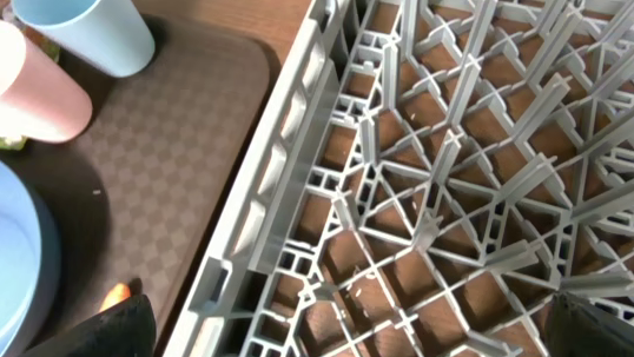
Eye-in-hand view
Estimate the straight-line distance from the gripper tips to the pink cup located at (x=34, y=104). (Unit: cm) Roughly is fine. 32
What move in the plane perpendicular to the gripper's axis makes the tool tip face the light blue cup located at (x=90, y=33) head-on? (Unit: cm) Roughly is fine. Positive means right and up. [-20, 6]
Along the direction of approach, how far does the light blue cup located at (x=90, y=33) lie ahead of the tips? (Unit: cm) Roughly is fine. 24
